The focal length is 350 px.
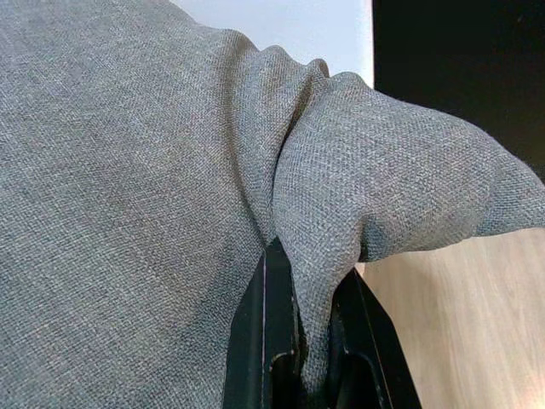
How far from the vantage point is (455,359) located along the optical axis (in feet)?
2.118

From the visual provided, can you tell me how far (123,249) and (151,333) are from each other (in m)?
0.024

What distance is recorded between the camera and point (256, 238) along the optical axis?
0.112m

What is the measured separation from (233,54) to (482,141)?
9.9cm

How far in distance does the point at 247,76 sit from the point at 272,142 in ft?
0.133

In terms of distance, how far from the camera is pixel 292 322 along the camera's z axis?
0.226 feet

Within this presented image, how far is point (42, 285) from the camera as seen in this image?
0.085 metres

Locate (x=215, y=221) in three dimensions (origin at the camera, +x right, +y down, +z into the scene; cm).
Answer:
(-1.8, 0.7, 10.9)

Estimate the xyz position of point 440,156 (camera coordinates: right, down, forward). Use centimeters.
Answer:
(4.2, -1.1, 8.7)

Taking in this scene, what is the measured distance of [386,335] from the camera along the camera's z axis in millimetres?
69

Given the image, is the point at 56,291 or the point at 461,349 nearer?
the point at 56,291

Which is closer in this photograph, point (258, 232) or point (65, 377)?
point (65, 377)

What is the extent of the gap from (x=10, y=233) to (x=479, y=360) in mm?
776

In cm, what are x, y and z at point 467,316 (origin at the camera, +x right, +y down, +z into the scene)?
(39.1, 23.3, 68.8)

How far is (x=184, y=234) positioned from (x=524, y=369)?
0.779 meters

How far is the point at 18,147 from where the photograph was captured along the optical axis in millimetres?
105

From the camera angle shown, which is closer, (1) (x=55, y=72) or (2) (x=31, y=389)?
(2) (x=31, y=389)

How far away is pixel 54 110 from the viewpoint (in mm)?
116

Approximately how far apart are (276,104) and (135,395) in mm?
93

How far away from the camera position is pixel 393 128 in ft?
0.300

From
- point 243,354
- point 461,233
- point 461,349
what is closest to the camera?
point 243,354

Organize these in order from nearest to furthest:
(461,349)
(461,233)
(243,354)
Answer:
(243,354) → (461,233) → (461,349)

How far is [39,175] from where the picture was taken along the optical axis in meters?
0.100
